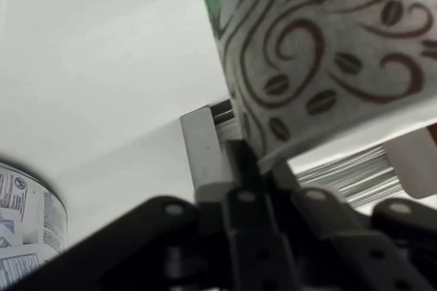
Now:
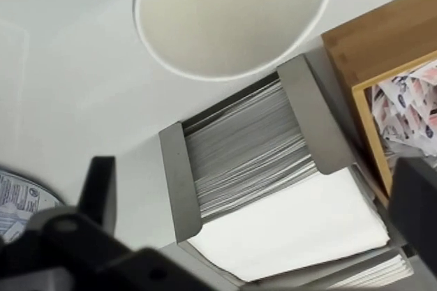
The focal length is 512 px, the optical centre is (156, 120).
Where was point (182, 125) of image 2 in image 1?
[212, 110]
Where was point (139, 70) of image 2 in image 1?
[171, 42]
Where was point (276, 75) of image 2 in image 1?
hidden
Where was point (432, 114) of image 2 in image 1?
out of view
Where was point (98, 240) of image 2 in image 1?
on the gripper
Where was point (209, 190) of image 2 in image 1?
hidden
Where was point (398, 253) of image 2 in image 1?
out of view
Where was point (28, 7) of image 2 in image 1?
out of view
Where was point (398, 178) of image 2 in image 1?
on the gripper
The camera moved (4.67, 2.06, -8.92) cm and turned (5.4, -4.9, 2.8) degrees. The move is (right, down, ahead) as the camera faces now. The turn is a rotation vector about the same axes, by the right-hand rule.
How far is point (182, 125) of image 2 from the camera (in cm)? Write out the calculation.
Same point in image 1: (212, 110)
Lens distortion: small
Corrected for the turn = (212, 110) rotated by (-5.4, 4.9, -2.8) degrees = (258, 155)
Shift in x = 258 − 182 = 76 px
Pixels from centre = 258 − 156 = 102 px
Depth = (focal length × move right − pixels from centre × move ahead) ÷ shift = (512 × 4.67 − 102 × (-8.92)) ÷ 76 = (2391.04 − (-909.84)) ÷ 76 = 3300.88 ÷ 76 = 43.4 cm
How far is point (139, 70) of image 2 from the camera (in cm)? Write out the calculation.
Same point in image 1: (171, 42)
Lens distortion: small
Corrected for the turn = (171, 42) rotated by (-5.4, 4.9, -2.8) degrees = (212, 89)
Shift in x = 212 − 139 = 73 px
Pixels from centre = 212 − 156 = 56 px
Depth = (focal length × move right − pixels from centre × move ahead) ÷ shift = (512 × 4.67 − 56 × (-8.92)) ÷ 73 = (2391.04 − (-499.52)) ÷ 73 = 2890.56 ÷ 73 = 39.6 cm
